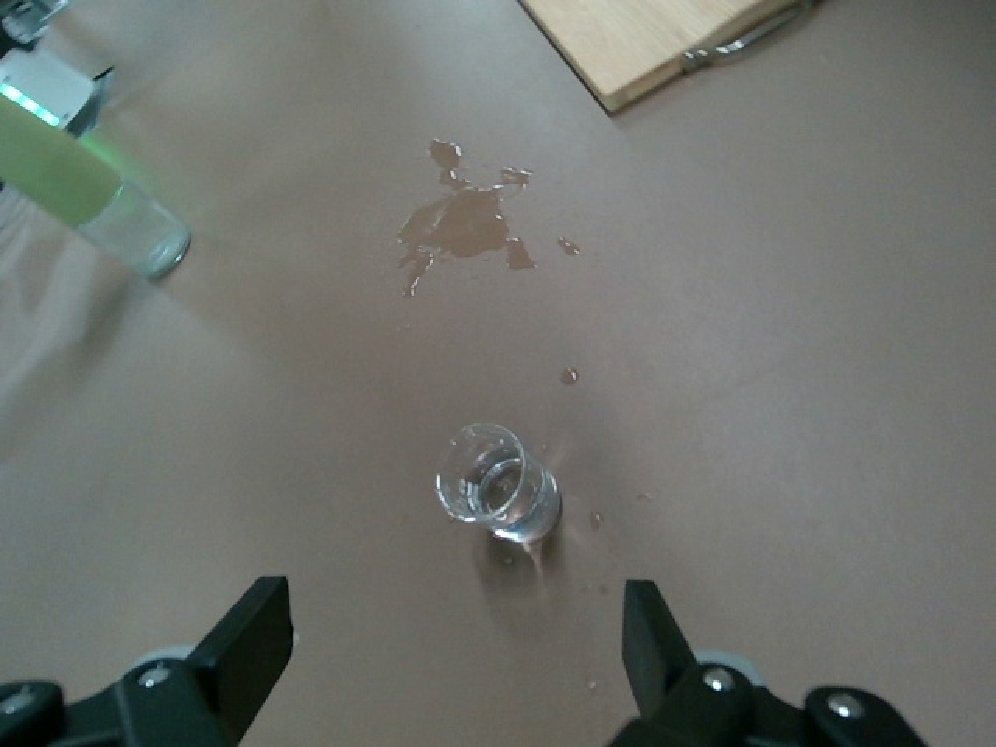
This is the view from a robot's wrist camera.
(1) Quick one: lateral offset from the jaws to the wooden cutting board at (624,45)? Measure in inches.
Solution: 4.3 inches right
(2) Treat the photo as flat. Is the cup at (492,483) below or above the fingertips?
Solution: above
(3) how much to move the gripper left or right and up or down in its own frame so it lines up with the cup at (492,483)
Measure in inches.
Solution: 0.3 inches right / 0.9 inches down
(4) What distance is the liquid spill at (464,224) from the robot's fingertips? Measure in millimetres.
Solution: 351 millimetres
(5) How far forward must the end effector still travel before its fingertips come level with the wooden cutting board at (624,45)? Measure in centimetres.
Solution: 33.4 centimetres
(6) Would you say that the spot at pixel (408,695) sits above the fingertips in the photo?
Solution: no
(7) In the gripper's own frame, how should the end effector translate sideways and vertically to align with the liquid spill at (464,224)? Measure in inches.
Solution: 0.6 inches left / 5.5 inches up
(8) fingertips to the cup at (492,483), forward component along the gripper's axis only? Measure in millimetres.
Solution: 181 millimetres
